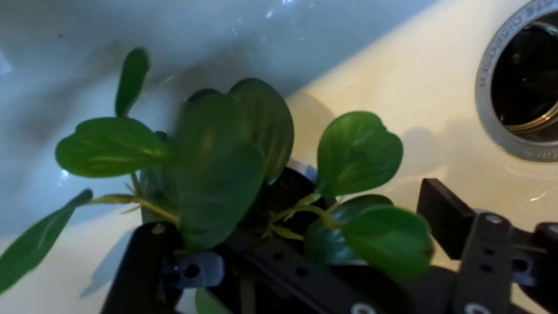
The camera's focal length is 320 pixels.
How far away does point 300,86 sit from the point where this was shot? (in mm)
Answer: 201 millimetres.
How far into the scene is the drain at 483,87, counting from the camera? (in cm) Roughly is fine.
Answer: 21 centimetres.
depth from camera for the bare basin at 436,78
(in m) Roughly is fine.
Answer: 0.21 metres.
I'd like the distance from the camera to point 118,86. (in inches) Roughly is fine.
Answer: 7 inches.
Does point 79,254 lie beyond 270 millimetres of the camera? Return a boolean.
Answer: False
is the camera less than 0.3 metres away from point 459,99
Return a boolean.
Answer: True
